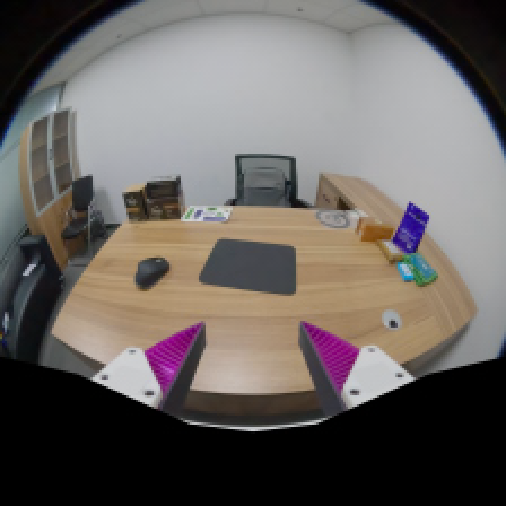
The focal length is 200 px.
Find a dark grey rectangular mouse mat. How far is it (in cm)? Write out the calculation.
Location: (249, 265)
Edge pixels: (205, 261), (295, 271)
Size in the image = √((295 - 205)² + (271 - 261)²) = 91 px
Physical size ≈ 25.8 cm
Depth = focal length × physical size / size in the image = 200 × 25.8 / 91 = 56.7 cm
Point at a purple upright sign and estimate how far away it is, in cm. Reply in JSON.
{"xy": [409, 227], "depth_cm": 60.8}
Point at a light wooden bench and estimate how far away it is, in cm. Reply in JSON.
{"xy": [136, 321], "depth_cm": 38.2}
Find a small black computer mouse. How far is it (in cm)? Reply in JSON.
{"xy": [152, 272], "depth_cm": 46.9}
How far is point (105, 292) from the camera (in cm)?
43.5
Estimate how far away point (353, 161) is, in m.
1.711
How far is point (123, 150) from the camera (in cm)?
155.4
